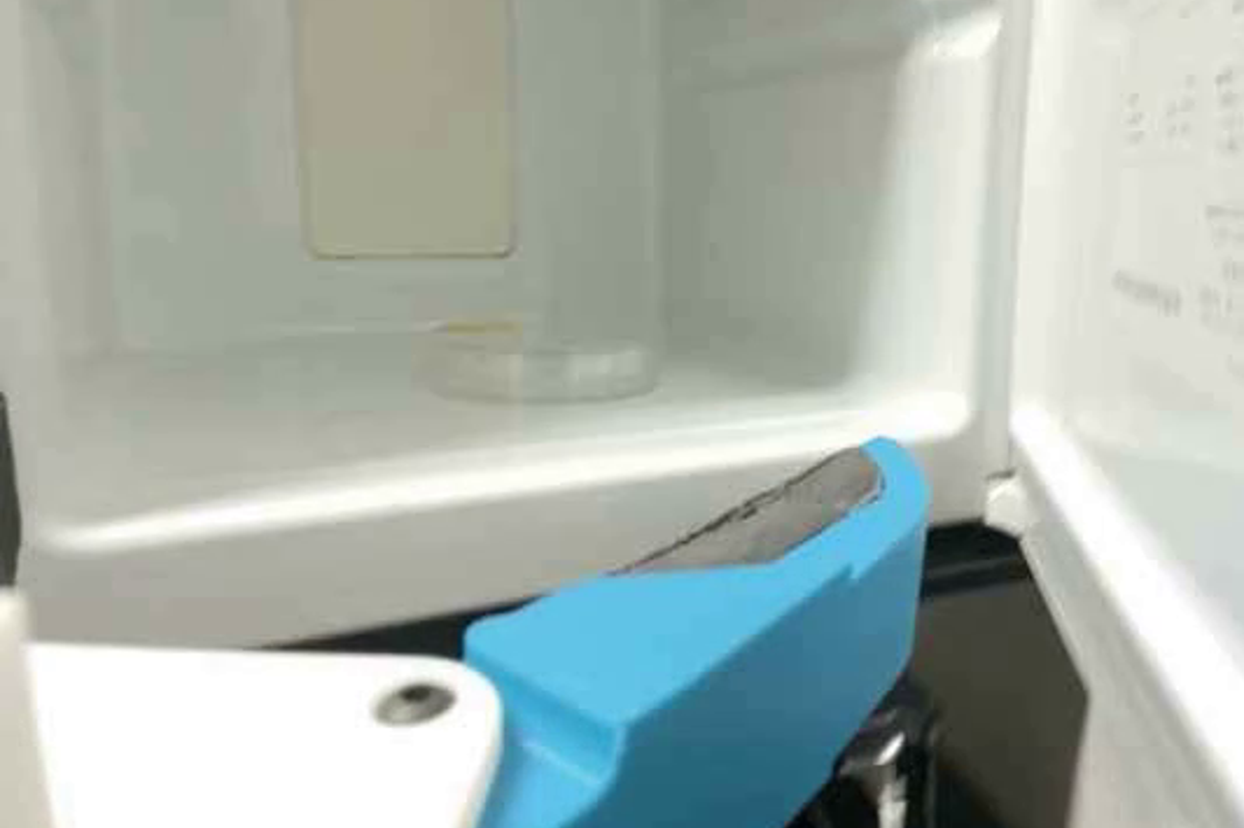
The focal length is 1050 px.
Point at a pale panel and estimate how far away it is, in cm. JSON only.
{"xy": [402, 31], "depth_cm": 49.0}
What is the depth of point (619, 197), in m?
0.545
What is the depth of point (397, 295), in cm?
50.7
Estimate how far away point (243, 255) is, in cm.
47.6
